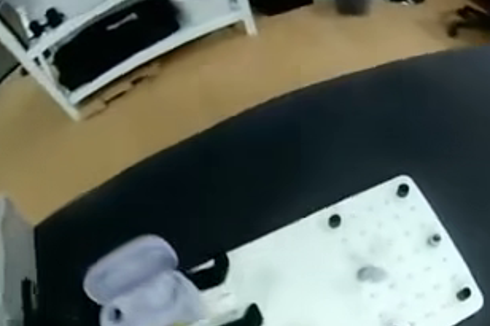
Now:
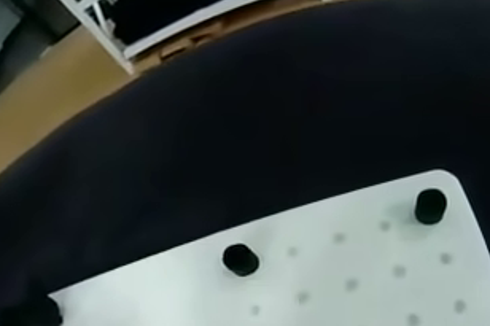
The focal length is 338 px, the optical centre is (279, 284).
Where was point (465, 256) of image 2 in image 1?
[420, 208]
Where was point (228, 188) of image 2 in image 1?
[310, 194]
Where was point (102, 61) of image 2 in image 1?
[47, 109]
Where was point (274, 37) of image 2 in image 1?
[300, 108]
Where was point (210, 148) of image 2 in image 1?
[291, 175]
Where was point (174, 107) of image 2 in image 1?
[253, 151]
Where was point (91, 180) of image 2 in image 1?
[205, 196]
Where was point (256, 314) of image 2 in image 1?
[346, 243]
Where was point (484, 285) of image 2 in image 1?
[430, 217]
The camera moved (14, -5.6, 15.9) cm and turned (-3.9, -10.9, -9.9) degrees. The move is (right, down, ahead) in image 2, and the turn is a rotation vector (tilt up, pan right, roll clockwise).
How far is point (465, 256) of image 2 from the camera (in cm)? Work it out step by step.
Same point in image 1: (420, 208)
Lens distortion: too large to triangulate
Depth ≈ 12.0 cm
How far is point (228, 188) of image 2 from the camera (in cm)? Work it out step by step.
Same point in image 1: (310, 194)
Lens distortion: small
With the camera's turn undone = (310, 194) rotated by (3.9, 10.9, 9.9) degrees = (396, 178)
Parallax in x = 396 - 228 = 168 px
Pixels from centre = 396 - 279 = 117 px
Depth = (focal length * move right - pixels from centre * move ahead) / parallax = (338 * 14 - 117 * 15.9) / 168 = (4732 - 1860.3) / 168 = 2871.7 / 168 = 17.1 cm
